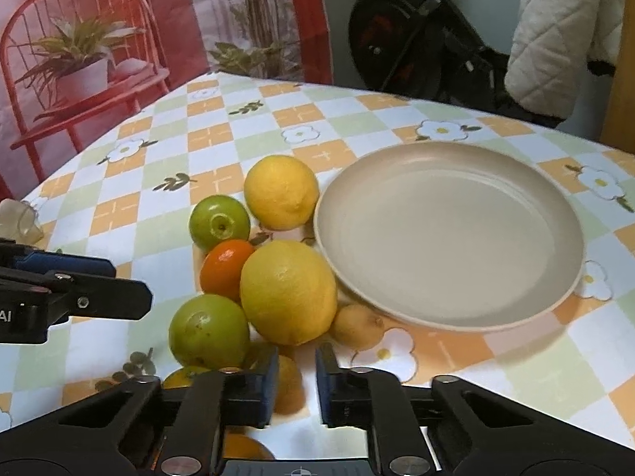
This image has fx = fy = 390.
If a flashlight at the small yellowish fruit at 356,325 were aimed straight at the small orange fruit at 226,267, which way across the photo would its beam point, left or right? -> left
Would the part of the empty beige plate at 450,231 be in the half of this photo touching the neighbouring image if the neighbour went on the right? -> yes
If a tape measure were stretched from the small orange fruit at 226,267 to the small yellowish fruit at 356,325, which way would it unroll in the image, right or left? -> right
